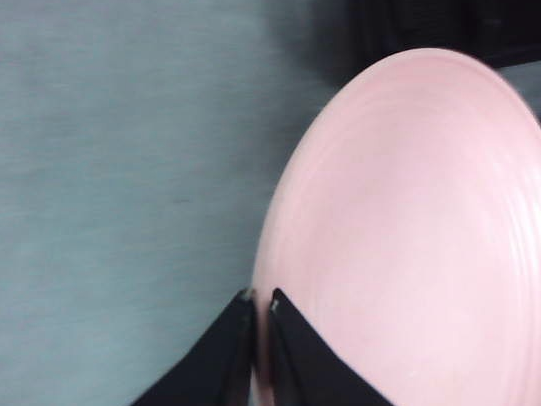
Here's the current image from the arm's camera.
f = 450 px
Question: What distance is the surface at <346, 339> from the camera at?
Answer: 16.5 cm.

Question: Give the depth of the surface at <229, 105> relative to the camera.
Answer: 38.9 cm.

Question: How far is the surface at <335, 169> to the surface at <229, 105>?
Answer: 23.9 cm.

Question: What's the camera depth reading for the surface at <285, 53>?
Answer: 38.6 cm.

